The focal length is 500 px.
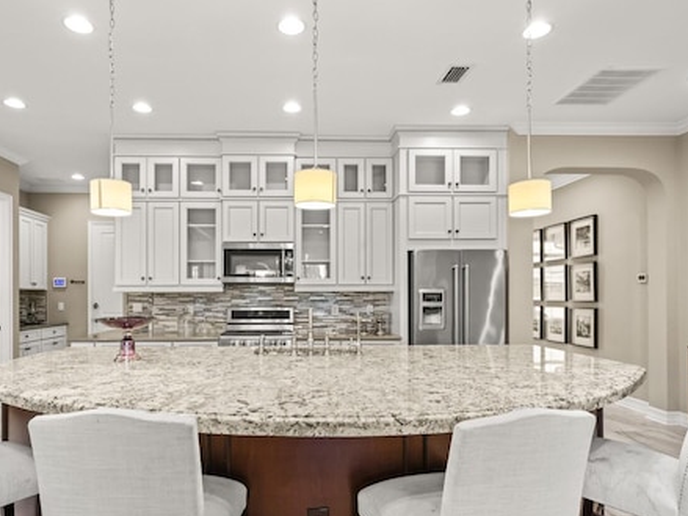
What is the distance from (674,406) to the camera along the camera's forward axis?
4815mm

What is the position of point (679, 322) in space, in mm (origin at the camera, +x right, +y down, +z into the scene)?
(3030, 598, 4821)

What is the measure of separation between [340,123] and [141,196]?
6.65 feet

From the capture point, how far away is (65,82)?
3455 millimetres

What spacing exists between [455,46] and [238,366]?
7.75 ft

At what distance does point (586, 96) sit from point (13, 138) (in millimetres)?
5135

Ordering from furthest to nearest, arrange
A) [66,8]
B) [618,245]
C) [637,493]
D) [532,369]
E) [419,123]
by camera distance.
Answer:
1. [618,245]
2. [419,123]
3. [66,8]
4. [532,369]
5. [637,493]

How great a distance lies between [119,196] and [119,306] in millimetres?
4786

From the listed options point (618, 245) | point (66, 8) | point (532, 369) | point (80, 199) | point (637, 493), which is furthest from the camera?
point (80, 199)

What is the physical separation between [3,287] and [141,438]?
16.8 ft

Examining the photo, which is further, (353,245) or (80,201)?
(80,201)

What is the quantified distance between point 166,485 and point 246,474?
53cm

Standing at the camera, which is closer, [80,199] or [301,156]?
[301,156]

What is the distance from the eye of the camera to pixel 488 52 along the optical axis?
3.30 meters

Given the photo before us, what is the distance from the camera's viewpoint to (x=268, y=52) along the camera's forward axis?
3157 mm

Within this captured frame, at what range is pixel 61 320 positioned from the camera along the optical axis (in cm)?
666

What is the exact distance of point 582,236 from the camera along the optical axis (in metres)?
6.21

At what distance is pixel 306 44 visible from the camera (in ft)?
10.1

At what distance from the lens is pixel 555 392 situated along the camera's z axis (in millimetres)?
1629

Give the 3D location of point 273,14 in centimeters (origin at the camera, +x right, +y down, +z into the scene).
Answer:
(-39, -132, 275)

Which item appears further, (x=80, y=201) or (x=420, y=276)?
(x=80, y=201)

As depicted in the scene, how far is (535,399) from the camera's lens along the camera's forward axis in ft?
5.03

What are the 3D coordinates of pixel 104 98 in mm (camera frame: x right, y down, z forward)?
(-1875, -1242, 3771)
